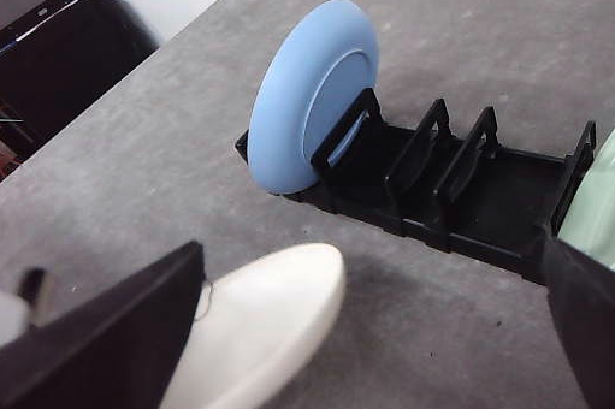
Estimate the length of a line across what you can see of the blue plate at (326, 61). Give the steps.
Real span: about 18.3 cm
Edges: (257, 182), (360, 10)
Span in the image = sqrt((360 - 257)^2 + (182 - 10)^2) = 200 px
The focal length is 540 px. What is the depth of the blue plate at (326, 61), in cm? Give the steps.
Depth = focal length * real span / span in the image = 540 * 18.3 / 200 = 49.4 cm
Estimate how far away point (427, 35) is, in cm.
72.3
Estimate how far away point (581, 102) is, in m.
0.547
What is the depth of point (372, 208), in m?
0.508
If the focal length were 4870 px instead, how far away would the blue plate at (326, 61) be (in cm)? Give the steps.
Depth = focal length * real span / span in the image = 4870 * 18.3 / 200 = 445.6 cm
